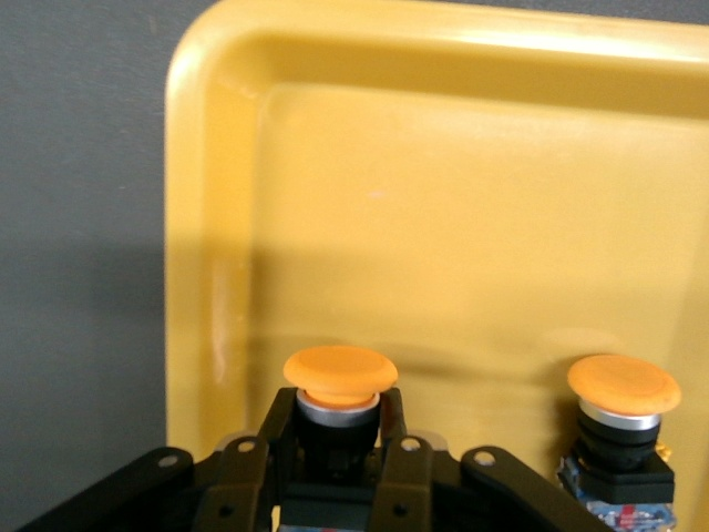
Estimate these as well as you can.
Quick one: depth of the yellow tray seen at x=465, y=201?
1: 0.180 m
2: 0.094 m
Answer: 1
depth check: the yellow button seen at x=340, y=375 vs the point at x=448, y=116, which is farther
1: the point at x=448, y=116
2: the yellow button seen at x=340, y=375
Answer: 1
If you measured straight from the yellow button seen at x=340, y=375 to the point at x=23, y=222 with a ruler, what would you get?
1: 0.302 m
2: 0.169 m
Answer: 2
